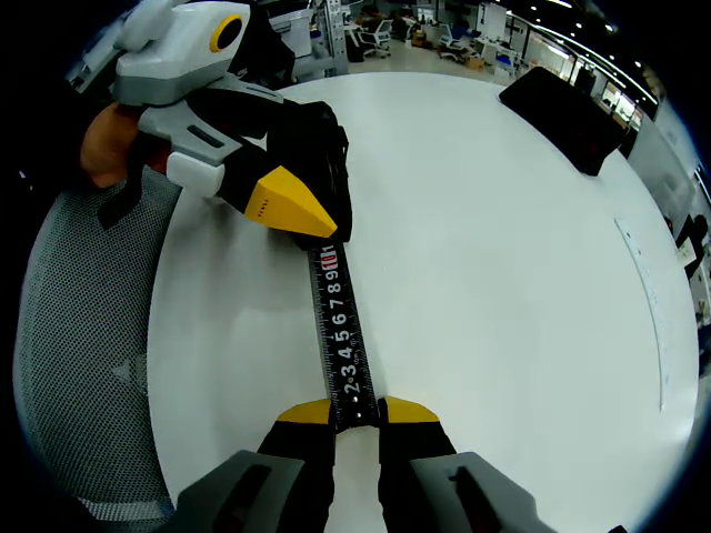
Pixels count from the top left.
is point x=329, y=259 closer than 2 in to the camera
Nope.
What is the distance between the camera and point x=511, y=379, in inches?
Approx. 4.8 in.
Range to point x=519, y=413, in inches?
Approx. 4.4 in.
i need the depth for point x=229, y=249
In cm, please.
Approx. 17.9 cm.
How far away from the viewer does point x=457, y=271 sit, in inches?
Approx. 6.1 in.
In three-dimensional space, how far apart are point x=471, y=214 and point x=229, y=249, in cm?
Approx. 20.5 cm.
